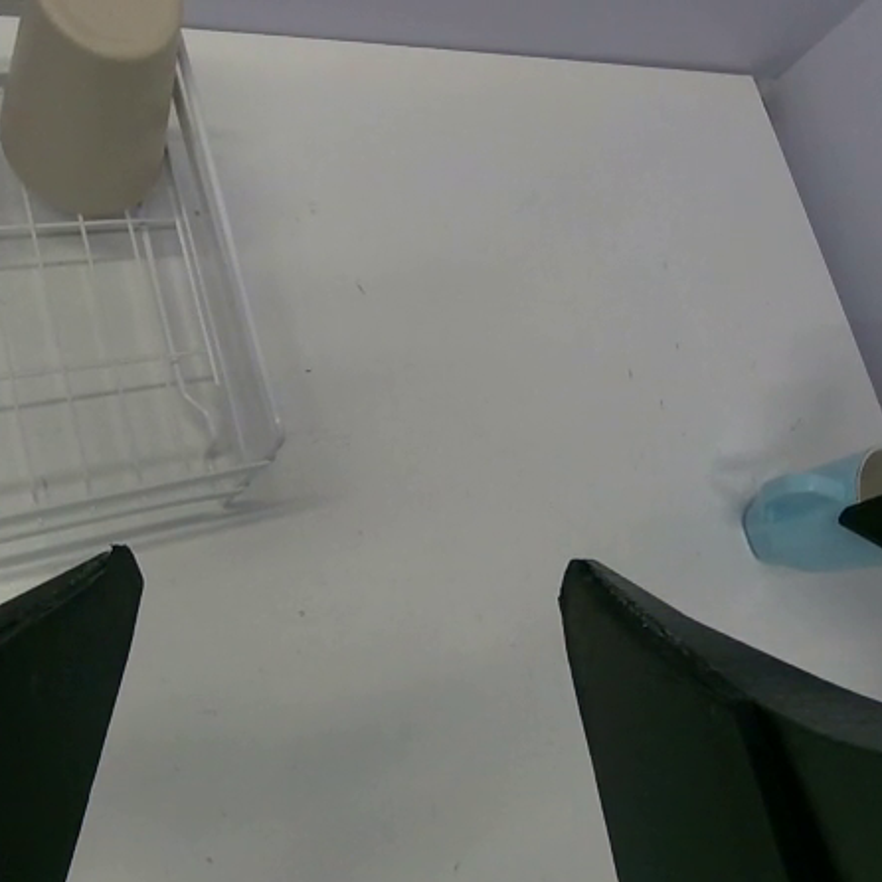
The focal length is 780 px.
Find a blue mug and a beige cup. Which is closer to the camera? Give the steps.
Blue mug: pixel (792, 525), depth ~ 56.6 cm
Beige cup: pixel (89, 89), depth ~ 33.9 cm
Comparison: 33.9 < 56.6
Closer: beige cup
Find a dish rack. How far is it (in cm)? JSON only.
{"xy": [22, 384], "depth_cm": 44.2}
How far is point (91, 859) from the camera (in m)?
0.395
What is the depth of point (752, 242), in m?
0.718
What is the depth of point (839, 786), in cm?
6.1
